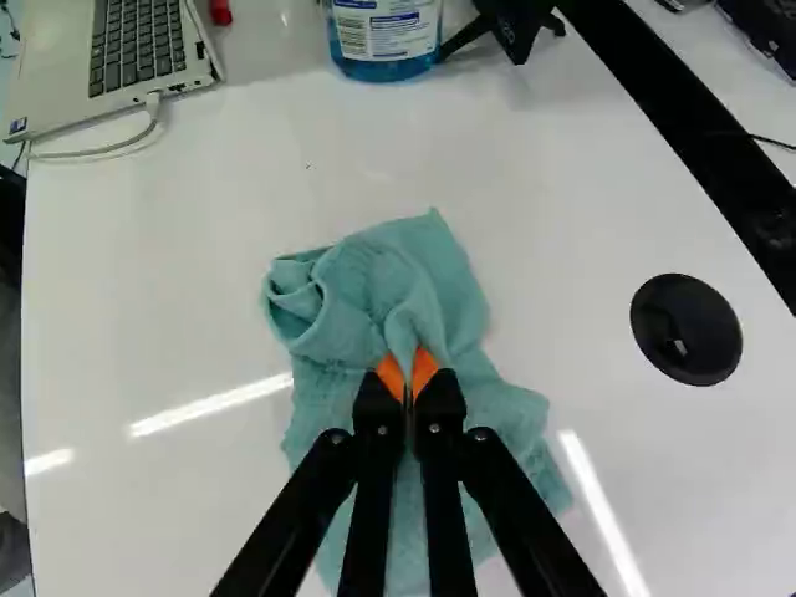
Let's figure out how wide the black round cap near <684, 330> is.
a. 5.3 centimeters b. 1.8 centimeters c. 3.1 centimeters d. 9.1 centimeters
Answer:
d
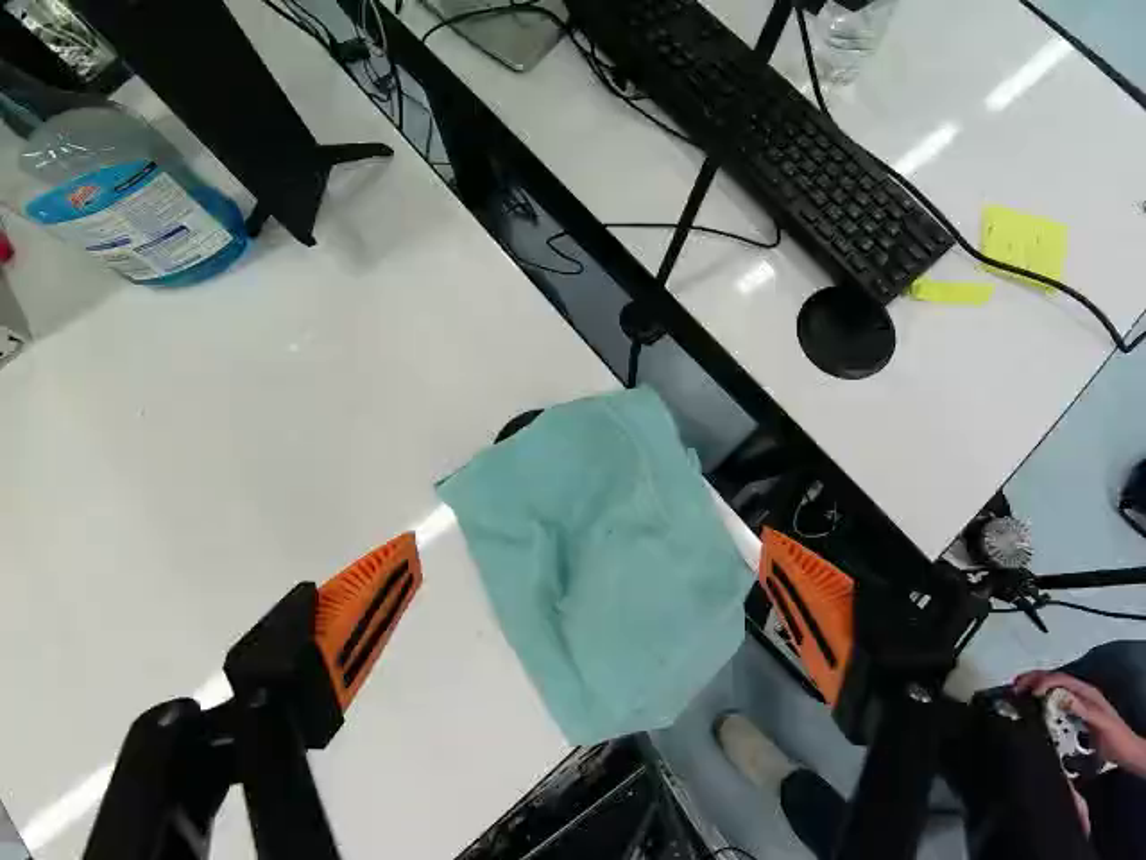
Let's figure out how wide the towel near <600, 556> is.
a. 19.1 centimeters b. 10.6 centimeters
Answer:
a
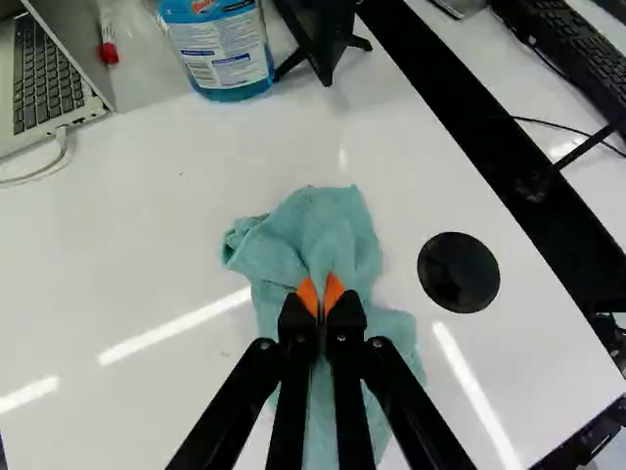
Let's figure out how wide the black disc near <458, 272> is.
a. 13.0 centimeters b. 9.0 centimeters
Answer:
b
